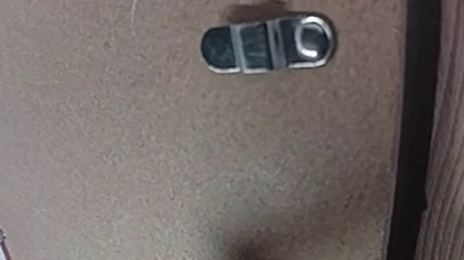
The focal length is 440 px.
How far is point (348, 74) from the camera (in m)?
0.089
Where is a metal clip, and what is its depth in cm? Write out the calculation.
Position in the image: (295, 42)
Opposite edges: (266, 21), (270, 71)
Size in pixels = sqrt((270 - 266)^2 + (71 - 21)^2) = 50 px
True size: about 1.0 cm
Depth = focal length * true size / size in pixels = 440 * 1.0 / 50 = 8.8 cm
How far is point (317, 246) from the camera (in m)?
0.105
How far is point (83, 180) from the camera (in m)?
0.176
